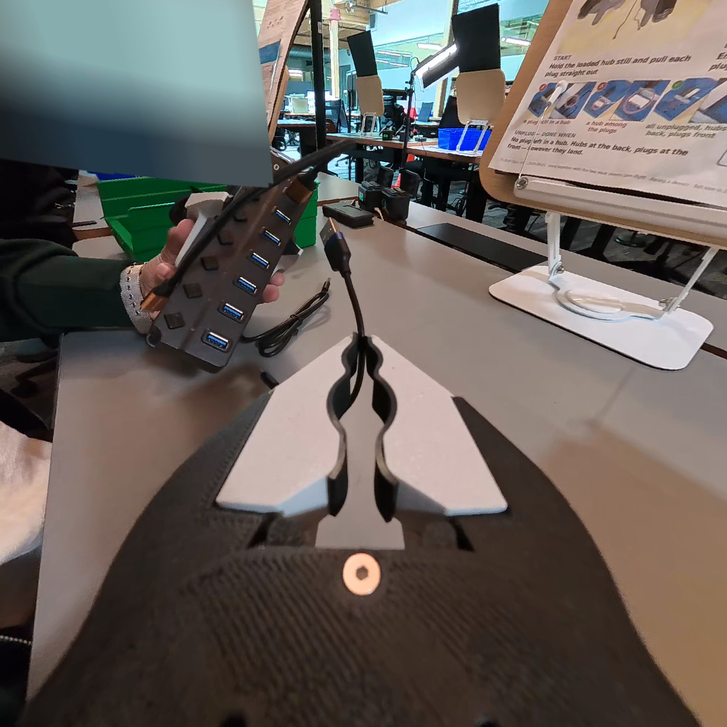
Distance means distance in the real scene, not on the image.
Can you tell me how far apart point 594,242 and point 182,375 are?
2.208m

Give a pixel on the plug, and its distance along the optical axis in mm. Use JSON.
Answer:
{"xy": [334, 248], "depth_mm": 136}

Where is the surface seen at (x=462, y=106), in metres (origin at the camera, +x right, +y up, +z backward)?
(0.578, 1.496, -1.773)

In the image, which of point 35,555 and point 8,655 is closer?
point 8,655

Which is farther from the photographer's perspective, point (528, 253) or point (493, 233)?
point (493, 233)

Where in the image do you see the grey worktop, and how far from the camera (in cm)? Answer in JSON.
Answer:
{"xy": [452, 314], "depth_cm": 38.8}

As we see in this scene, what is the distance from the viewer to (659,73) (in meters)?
0.255

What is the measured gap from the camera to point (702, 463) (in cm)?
22.8

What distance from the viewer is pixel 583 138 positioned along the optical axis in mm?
289

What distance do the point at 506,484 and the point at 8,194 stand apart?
113.4 cm

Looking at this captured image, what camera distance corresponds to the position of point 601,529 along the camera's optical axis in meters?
0.191

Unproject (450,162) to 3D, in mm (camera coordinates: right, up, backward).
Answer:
(559, 1293, -1963)

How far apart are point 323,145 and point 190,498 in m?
1.828

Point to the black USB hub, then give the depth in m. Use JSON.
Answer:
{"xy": [232, 283], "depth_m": 0.199}

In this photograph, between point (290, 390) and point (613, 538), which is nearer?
point (290, 390)

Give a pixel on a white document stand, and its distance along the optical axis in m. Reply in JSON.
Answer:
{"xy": [602, 319], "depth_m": 0.373}

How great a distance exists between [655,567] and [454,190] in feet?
15.428

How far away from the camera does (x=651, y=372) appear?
0.308 m

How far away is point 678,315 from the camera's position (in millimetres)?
385

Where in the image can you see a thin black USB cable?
(356, 311)

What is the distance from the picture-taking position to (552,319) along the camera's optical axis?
37.4 cm

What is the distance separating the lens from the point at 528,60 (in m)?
0.329
